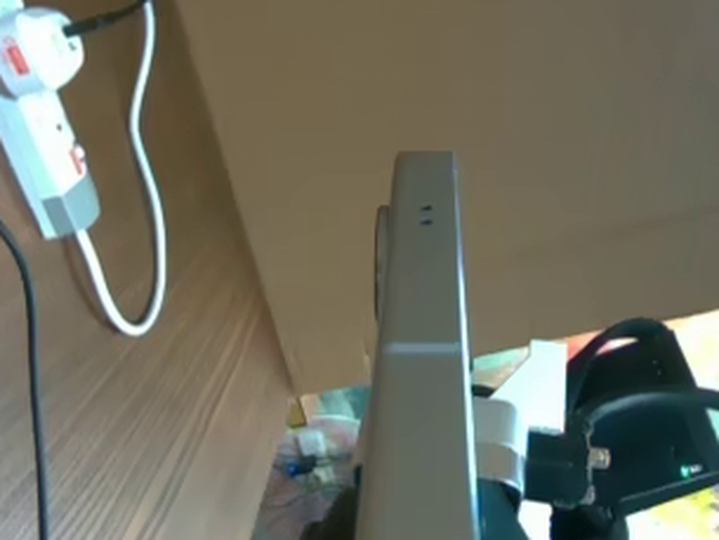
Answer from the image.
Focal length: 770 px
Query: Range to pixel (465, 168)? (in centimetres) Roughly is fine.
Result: 93 centimetres
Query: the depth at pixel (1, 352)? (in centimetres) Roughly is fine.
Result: 48 centimetres
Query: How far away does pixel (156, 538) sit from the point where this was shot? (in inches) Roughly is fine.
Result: 24 inches
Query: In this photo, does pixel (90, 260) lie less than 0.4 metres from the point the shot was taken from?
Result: no
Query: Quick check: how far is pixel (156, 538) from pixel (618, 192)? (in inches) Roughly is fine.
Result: 26 inches
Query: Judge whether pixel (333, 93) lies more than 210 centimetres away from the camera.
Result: no
